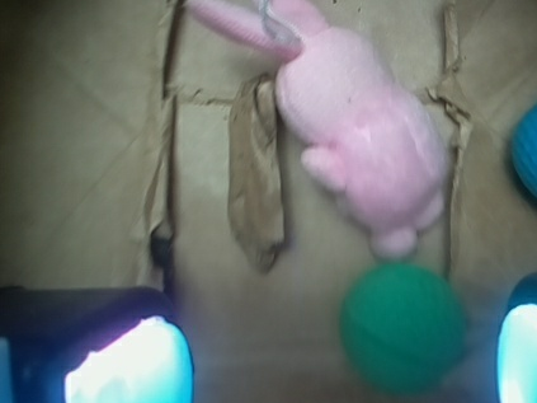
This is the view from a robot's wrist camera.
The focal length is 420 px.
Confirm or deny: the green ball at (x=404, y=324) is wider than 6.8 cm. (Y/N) N
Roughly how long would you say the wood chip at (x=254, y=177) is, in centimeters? 6.7
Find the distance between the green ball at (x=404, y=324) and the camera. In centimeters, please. 12.0
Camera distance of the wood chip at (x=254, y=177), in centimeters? 13.4
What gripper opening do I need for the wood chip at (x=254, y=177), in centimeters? 1.7
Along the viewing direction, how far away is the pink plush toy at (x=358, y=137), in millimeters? 119
